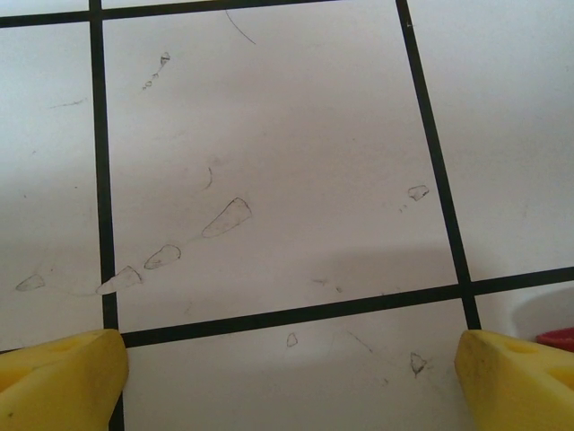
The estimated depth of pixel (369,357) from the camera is ninety-seven millimetres.
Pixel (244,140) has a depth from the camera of one hundred seven millimetres.
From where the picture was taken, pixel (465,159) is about one hundred nine millimetres away.
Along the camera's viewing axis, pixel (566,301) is one hundred two millimetres out.
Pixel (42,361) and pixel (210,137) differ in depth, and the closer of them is pixel (42,361).
